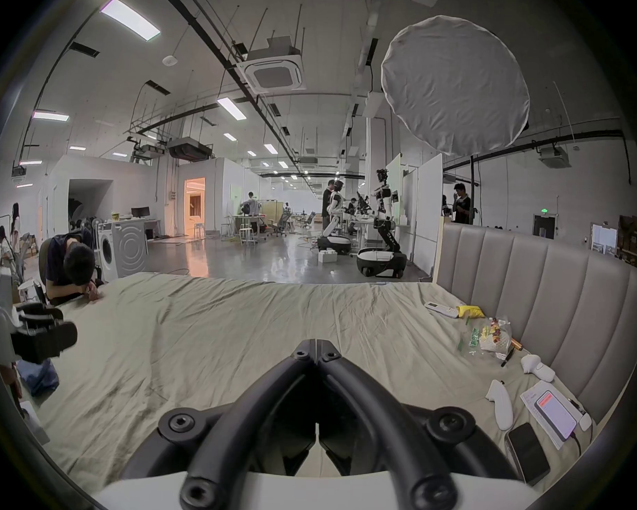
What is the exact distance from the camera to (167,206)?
5764 mm

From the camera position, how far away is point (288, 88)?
2739 millimetres

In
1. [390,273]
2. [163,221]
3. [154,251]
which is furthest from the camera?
[163,221]

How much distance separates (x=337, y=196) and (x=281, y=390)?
4084mm

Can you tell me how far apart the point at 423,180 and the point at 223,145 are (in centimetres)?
725.2

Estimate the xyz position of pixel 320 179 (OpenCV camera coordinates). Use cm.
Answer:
(8.1, -288.0, 709.8)

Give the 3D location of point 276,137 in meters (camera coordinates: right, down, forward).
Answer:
(-1.455, -4.120, 5.983)

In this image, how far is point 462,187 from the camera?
317.1 centimetres

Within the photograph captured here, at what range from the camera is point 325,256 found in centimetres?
343.2

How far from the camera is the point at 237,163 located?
7.06 m

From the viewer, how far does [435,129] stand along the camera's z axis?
33.27 inches

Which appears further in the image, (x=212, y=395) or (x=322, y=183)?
(x=322, y=183)

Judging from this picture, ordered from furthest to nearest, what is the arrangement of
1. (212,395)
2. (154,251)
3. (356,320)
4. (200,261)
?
(154,251), (200,261), (356,320), (212,395)

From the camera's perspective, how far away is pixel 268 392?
0.06m

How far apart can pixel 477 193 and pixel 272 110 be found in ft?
27.48

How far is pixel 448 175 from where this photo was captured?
24.214ft

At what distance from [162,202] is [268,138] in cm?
463.4

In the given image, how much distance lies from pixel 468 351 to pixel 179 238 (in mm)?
7686

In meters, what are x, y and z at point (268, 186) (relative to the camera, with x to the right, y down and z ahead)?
(-1.949, -2.660, 7.147)

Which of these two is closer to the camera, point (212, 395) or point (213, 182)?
point (212, 395)

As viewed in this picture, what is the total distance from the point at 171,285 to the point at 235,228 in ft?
20.53

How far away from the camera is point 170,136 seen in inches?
195.57

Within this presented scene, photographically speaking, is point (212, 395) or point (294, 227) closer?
point (212, 395)
